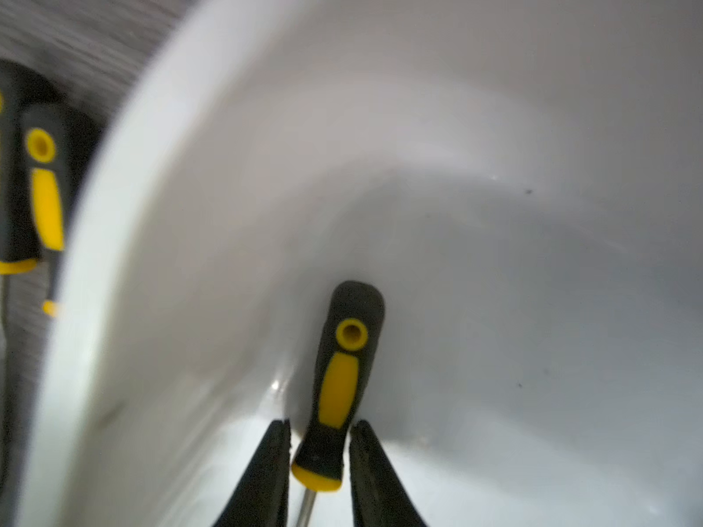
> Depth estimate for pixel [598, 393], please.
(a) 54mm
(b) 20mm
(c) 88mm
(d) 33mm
(c) 88mm
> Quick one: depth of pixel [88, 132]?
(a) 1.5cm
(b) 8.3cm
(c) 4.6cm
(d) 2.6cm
(b) 8.3cm
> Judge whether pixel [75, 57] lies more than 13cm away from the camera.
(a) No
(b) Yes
(a) No
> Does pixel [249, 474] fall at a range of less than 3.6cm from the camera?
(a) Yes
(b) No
(b) No
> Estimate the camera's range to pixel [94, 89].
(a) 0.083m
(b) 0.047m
(a) 0.083m
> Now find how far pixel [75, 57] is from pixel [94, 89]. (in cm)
1.0cm
